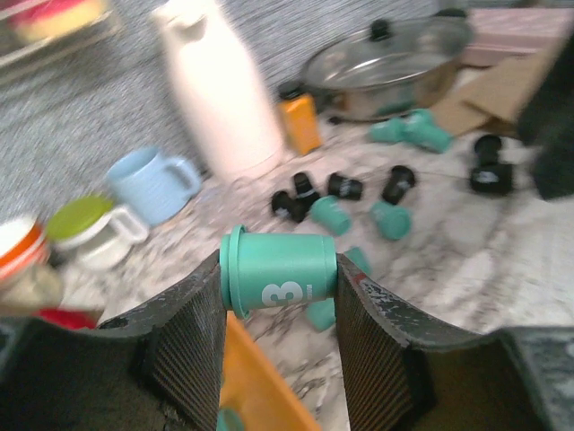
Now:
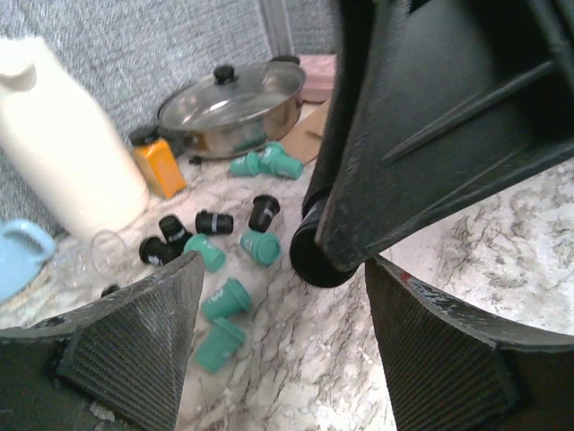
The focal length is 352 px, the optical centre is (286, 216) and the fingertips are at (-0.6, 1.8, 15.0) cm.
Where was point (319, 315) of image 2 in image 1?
[444, 306]
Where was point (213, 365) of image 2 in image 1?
[322, 325]
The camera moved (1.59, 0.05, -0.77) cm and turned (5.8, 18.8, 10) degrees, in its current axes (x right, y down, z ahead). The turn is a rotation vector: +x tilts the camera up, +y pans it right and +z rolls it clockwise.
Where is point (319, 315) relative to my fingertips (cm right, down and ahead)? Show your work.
In image 1: (444, 306)
Lens distortion: small
Without the rotation = (444, 306) rotated by (-5.8, -18.8, -10) degrees = (337, 317)
Disparity in x = 337 - 319 = 18 px
Pixels from centre = 337 - 286 = 51 px
Depth = (focal length * move right - pixels from centre * move ahead) / disparity = (352 * 1.59 - 51 * (-0.77)) / 18 = (559.68 - (-39.27)) / 18 = 598.95 / 18 = 33.3 cm
Right of the camera = (x - centre x) * depth / focal length = (319 - 286) * 33.3 / 352 = 3.1 cm
Down from the camera = (y - centre y) * depth / focal length = (315 - 216) * 33.3 / 352 = 9.4 cm
Offset = (right, down, depth) - fingertips = (3.1, 9.4, 33.3) - (-0.6, 1.8, 15.0) = (3.7, 7.6, 18.3) cm
Is that point where the fingertips would close? no
